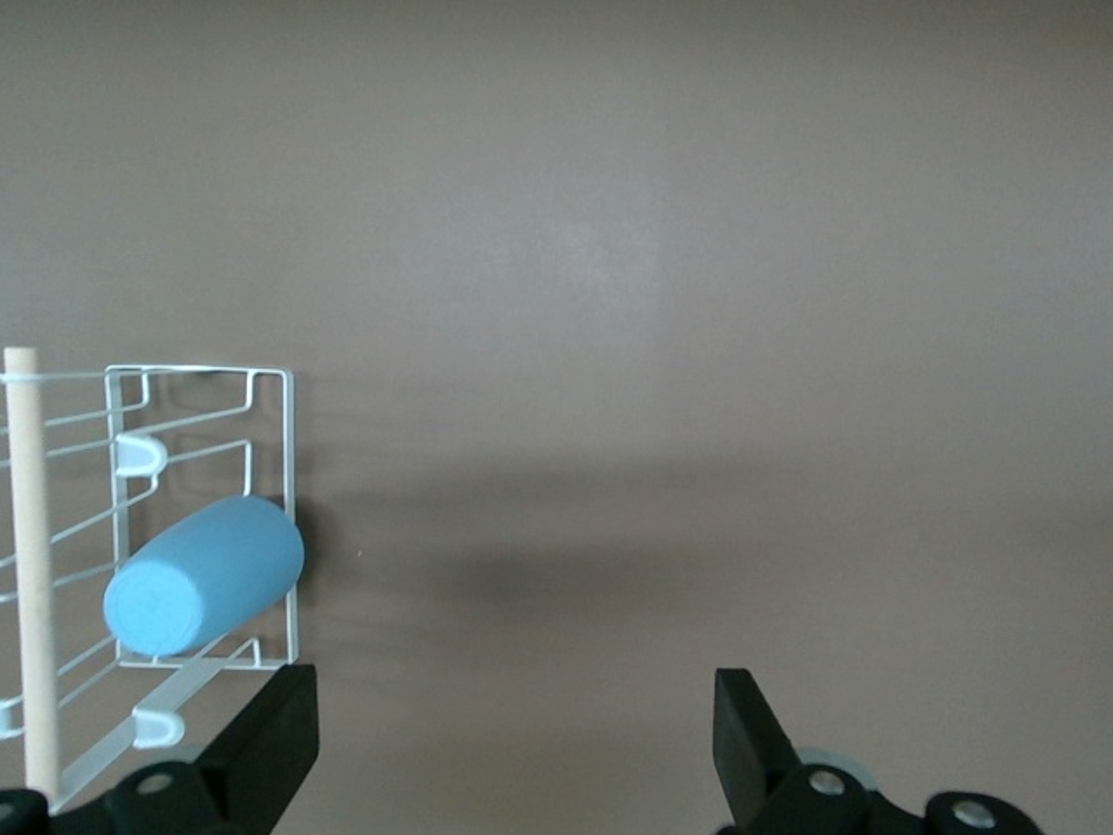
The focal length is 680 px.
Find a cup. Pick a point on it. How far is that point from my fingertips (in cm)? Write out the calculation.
Where the fingertips would meet: pixel (519, 680), depth ~ 16.4 cm
Cup: pixel (199, 574), depth ~ 36.1 cm
Ahead = object depth - fingertip depth = 36.1 - 16.4 = 19.7 cm
Right of the fingertips ~ -18.5 cm
Down from the fingertips ~ 1.9 cm
Total distance = sqrt(ahead**2 + right**2 + down**2) = sqrt(19.7**2 + (-18.5)**2 + 1.9**2) = 27.1 cm
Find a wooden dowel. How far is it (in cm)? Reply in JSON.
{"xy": [26, 574], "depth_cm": 33.3}
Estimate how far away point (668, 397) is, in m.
0.496
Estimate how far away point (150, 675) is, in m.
0.517
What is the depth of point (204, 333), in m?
0.492
